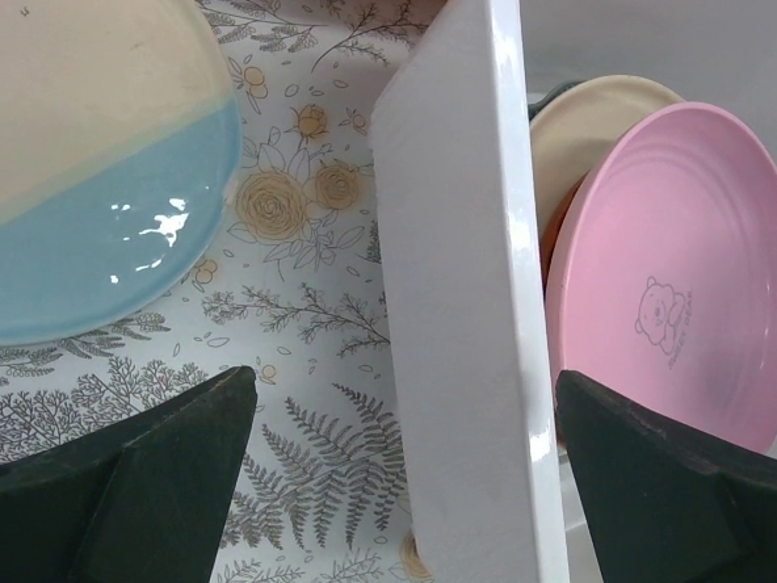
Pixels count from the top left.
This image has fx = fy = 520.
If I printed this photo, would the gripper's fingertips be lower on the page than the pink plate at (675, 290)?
Yes.
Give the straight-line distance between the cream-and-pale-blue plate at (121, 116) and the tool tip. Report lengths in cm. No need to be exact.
That's about 21 cm.
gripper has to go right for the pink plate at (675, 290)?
Yes.
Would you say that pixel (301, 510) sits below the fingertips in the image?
Yes.
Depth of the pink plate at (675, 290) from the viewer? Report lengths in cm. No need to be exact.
About 26 cm.
